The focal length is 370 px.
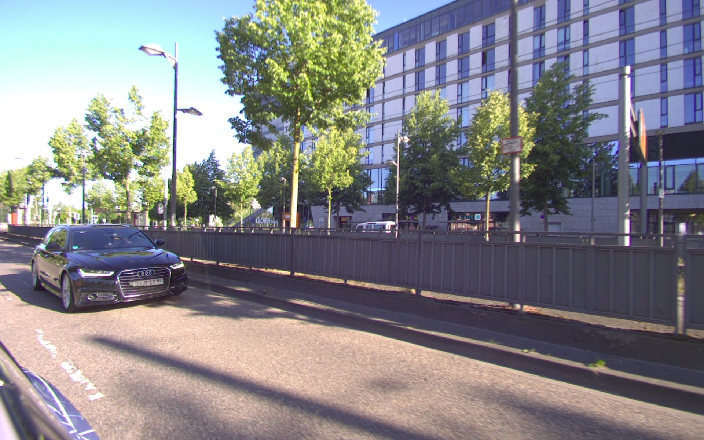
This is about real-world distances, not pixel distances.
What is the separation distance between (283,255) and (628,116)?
1331cm

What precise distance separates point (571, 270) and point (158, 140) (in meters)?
15.2

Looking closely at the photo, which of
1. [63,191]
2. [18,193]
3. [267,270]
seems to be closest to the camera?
[267,270]

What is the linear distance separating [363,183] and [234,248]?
29582 millimetres

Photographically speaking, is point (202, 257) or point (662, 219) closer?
point (202, 257)

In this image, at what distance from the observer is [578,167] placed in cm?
2492

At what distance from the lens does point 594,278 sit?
391cm

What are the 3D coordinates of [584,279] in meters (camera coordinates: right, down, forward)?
(2.59, 0.64, 3.98)

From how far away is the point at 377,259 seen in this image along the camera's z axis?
230 inches

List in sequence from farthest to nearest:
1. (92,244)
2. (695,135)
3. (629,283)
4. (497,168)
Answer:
1. (695,135)
2. (497,168)
3. (92,244)
4. (629,283)

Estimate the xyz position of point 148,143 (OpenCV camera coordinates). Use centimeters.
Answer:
(-873, -321, 1611)

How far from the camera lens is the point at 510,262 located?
14.7 ft

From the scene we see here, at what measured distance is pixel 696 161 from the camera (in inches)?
1192

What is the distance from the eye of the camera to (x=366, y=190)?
39.2 m

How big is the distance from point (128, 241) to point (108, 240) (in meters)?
0.74

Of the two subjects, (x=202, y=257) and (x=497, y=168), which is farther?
(x=497, y=168)

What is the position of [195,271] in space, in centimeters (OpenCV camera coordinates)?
(-389, 133, 946)

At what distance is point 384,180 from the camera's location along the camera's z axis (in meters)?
34.3

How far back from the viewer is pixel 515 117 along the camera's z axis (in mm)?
4531

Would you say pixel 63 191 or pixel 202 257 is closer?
pixel 202 257

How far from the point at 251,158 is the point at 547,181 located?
2217cm

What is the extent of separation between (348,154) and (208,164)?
143 feet

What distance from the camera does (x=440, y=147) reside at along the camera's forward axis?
28493 millimetres
